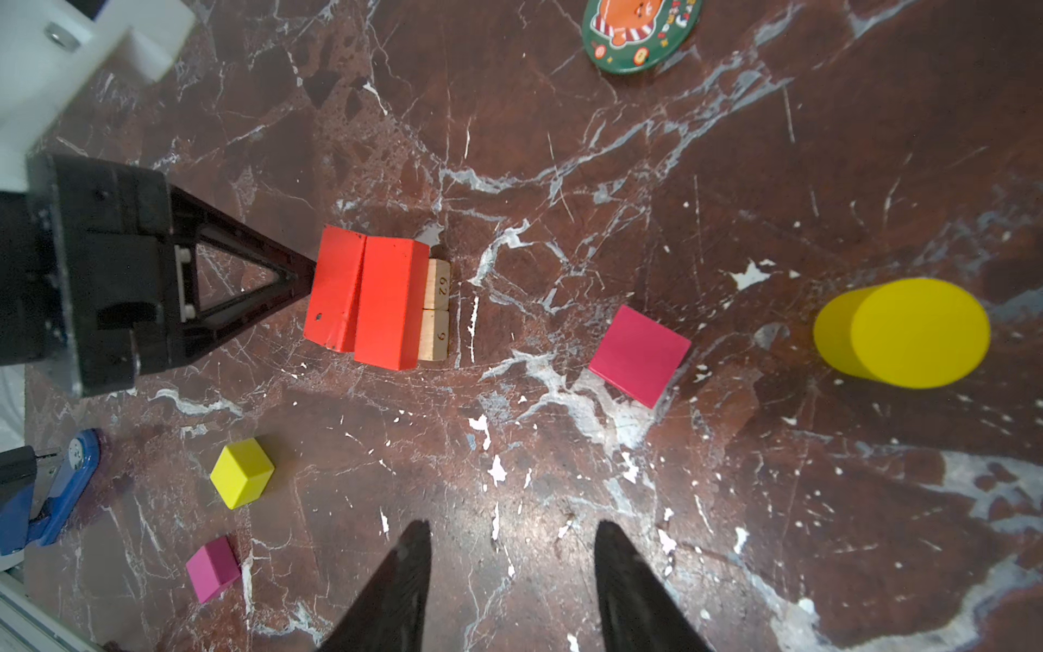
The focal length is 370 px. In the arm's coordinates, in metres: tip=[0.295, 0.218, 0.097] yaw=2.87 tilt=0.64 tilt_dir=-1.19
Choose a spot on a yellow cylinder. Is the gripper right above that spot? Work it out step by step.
Yellow cylinder: pixel (903, 333)
Spot straight below the gripper: (580, 447)
Offset right in the image ≈ 0.103 m
Offset up in the image ≈ 0.049 m
Image right, in the arm's axes = (cos(yaw), sin(yaw)) = (cos(2.87), sin(2.87)) = (-0.963, 0.268)
Image up, in the arm's axes = (-sin(yaw), cos(yaw)) = (-0.268, -0.963)
Move = offset right * image right + offset up * image up = 0.103 * (-0.963, 0.268) + 0.049 * (-0.268, -0.963) = (-0.112, -0.020) m
Target = tip + move = (0.295, 0.218) + (-0.112, -0.020) = (0.183, 0.198) m
Length of the move = sqrt((-0.112)^2 + (-0.020)^2) = 0.114 m
Lined up (within 0.02 m)? 0.114 >= 0.02, so no
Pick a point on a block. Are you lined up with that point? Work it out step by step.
Block: pixel (639, 356)
Spot straight below the gripper: (580, 447)
Offset right in the image ≈ 0.028 m
Offset up in the image ≈ 0.041 m
Image right, in the arm's axes = (cos(yaw), sin(yaw)) = (cos(2.87), sin(2.87)) = (-0.963, 0.268)
Image up, in the arm's axes = (-sin(yaw), cos(yaw)) = (-0.268, -0.963)
Move = offset right * image right + offset up * image up = 0.028 * (-0.963, 0.268) + 0.041 * (-0.268, -0.963) = (-0.038, -0.032) m
Target = tip + move = (0.295, 0.218) + (-0.038, -0.032) = (0.257, 0.186) m
Length of the move = sqrt((-0.038)^2 + (-0.032)^2) = 0.050 m
Lined up (within 0.02 m)? 0.050 >= 0.02, so no
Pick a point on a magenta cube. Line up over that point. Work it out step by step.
Magenta cube: pixel (212, 564)
Spot straight below the gripper: (580, 447)
Offset right in the image ≈ -0.260 m
Offset up in the image ≈ -0.100 m
Image right, in the arm's axes = (cos(yaw), sin(yaw)) = (cos(2.87), sin(2.87)) = (-0.963, 0.268)
Image up, in the arm's axes = (-sin(yaw), cos(yaw)) = (-0.268, -0.963)
Move = offset right * image right + offset up * image up = -0.260 * (-0.963, 0.268) + (-0.100) * (-0.268, -0.963) = (0.277, 0.027) m
Target = tip + move = (0.295, 0.218) + (0.277, 0.027) = (0.572, 0.245) m
Length of the move = sqrt(0.277^2 + 0.027^2) = 0.278 m
Lined up before moving (within 0.02 m)? 0.278 >= 0.02, so no
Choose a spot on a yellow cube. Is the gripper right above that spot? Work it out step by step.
Yellow cube: pixel (240, 474)
Spot straight below the gripper: (580, 447)
Offset right in the image ≈ -0.218 m
Offset up in the image ≈ -0.034 m
Image right, in the arm's axes = (cos(yaw), sin(yaw)) = (cos(2.87), sin(2.87)) = (-0.963, 0.268)
Image up, in the arm's axes = (-sin(yaw), cos(yaw)) = (-0.268, -0.963)
Move = offset right * image right + offset up * image up = -0.218 * (-0.963, 0.268) + (-0.034) * (-0.268, -0.963) = (0.219, -0.026) m
Target = tip + move = (0.295, 0.218) + (0.219, -0.026) = (0.514, 0.192) m
Length of the move = sqrt(0.219^2 + (-0.026)^2) = 0.221 m
Lined up (within 0.02 m)? 0.221 >= 0.02, so no
